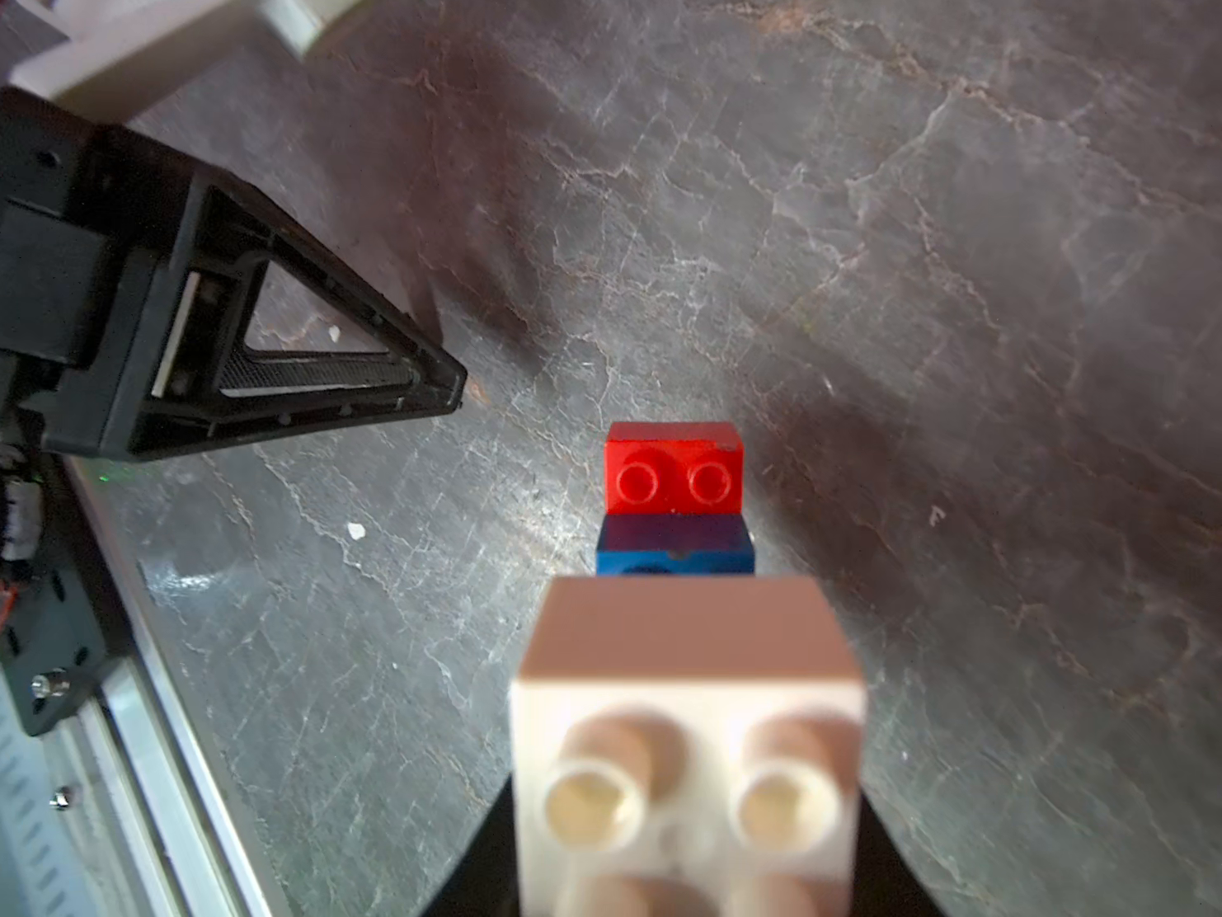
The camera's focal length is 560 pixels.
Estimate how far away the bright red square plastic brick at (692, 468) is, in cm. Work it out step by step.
True span ≈ 3.1 cm
Edges: (605, 468), (741, 468)
Span in pixels = 741 - 605 = 136 px
Distance from the camera = focal length · true span / span in pixels = 560 · 3.1 / 136 = 12.8 cm
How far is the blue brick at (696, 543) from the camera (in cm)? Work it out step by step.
True span ≈ 3.1 cm
Edges: (598, 545), (751, 543)
Span in pixels = √((751 - 598)² + (545 - 543)²) = 153 px
Distance from the camera = focal length · true span / span in pixels = 560 · 3.1 / 153 = 11.3 cm
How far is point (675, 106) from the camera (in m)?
0.20
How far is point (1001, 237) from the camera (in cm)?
16.7
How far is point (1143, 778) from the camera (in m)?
0.15
